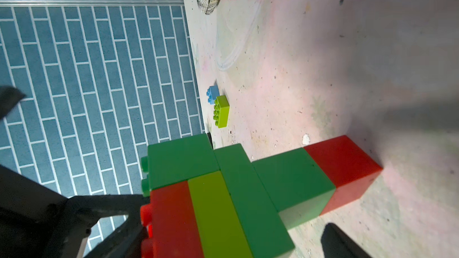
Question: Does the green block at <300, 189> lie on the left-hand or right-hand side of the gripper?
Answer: Right

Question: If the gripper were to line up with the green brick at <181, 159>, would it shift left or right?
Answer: Left

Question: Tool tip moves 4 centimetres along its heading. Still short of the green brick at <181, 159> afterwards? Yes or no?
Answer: No

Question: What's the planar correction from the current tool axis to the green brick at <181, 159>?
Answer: 3.0 centimetres to the left, 2.2 centimetres up

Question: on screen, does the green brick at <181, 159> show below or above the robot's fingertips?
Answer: Above

